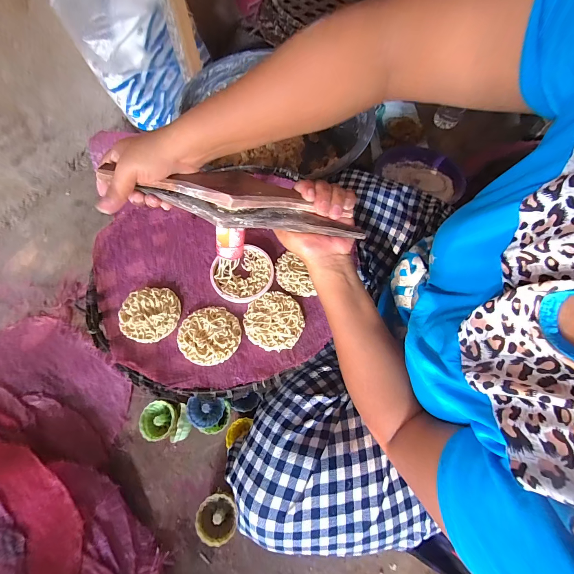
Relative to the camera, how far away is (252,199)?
302 mm

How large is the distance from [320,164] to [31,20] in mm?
645

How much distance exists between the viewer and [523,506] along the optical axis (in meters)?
0.169

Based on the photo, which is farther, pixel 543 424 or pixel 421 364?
pixel 421 364

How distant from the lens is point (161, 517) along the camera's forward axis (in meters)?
0.479

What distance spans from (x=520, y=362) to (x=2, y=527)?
0.688m

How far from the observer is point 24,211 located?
69.3 centimetres

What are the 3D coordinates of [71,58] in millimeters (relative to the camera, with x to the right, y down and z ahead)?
(-481, -512, 653)

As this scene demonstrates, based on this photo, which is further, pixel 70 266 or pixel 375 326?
pixel 70 266

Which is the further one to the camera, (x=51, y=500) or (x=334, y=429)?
(x=51, y=500)

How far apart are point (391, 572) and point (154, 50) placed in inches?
43.58

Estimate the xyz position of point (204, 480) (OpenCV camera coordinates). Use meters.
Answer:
(-0.143, 0.334, 0.505)

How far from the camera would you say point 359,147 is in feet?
1.849

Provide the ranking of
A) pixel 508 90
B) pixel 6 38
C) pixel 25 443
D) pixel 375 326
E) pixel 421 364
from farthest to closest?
pixel 6 38, pixel 25 443, pixel 375 326, pixel 421 364, pixel 508 90

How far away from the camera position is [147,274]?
0.419 meters

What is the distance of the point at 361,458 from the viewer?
0.341 meters

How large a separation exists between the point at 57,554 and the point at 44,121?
812 mm

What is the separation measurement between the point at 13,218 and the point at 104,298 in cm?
50.6

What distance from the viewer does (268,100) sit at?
272 mm

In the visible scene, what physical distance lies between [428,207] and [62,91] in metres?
0.828

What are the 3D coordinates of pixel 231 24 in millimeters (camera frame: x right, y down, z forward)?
(-183, -857, 953)

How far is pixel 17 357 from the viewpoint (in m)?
0.575

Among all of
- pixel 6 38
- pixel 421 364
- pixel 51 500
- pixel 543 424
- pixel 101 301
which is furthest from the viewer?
pixel 6 38
